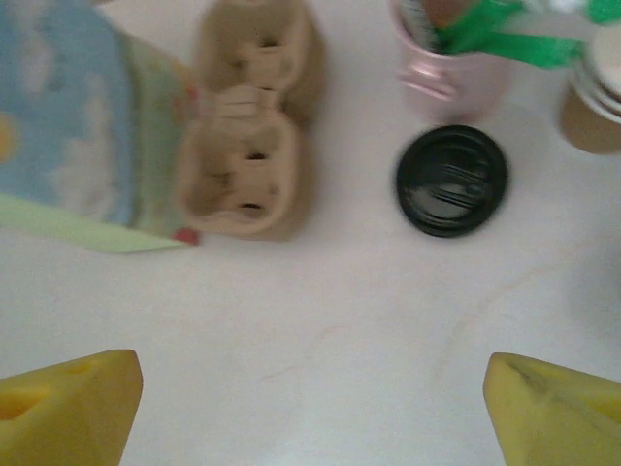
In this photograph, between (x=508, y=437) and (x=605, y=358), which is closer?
(x=508, y=437)

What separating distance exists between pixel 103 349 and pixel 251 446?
0.210 meters

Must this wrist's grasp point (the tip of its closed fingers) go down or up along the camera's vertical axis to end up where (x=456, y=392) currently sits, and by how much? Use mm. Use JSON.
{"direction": "down", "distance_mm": 102}

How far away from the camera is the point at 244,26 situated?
1.122 ft

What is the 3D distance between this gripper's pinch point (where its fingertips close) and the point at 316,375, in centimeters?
28.6

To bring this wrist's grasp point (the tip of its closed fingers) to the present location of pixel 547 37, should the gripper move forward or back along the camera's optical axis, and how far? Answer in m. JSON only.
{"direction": "forward", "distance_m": 0.079}

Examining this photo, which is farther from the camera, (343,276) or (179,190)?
(343,276)

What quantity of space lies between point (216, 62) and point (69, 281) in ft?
1.088

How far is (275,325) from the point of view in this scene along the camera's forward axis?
1.251 feet

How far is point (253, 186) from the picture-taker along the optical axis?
345mm

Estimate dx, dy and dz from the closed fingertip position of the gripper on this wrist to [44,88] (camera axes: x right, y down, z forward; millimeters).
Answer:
(-160, -120, 133)

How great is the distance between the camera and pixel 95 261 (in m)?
0.464

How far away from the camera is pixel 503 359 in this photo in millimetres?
86

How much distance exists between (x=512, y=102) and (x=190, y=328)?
38.7 centimetres

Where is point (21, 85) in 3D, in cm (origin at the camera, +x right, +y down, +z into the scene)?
(-16.2, -8.3, 21.4)

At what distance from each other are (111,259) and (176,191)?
0.660 ft

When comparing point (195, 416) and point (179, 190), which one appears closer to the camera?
point (179, 190)

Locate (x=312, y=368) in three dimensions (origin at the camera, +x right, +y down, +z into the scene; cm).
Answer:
(0.4, 12.9, 36.4)

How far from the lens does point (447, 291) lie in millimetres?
336

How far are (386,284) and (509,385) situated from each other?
272 mm

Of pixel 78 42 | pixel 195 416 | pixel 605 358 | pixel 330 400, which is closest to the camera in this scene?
pixel 78 42

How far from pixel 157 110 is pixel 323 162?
0.163m

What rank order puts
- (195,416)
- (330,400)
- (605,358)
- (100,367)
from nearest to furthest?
(100,367) < (605,358) < (330,400) < (195,416)

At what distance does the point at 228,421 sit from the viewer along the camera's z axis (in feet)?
1.254

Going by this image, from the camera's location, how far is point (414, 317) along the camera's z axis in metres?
0.342

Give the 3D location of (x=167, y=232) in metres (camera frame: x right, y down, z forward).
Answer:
(-0.133, -0.001, 0.359)

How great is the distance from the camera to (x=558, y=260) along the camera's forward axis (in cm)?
31.3
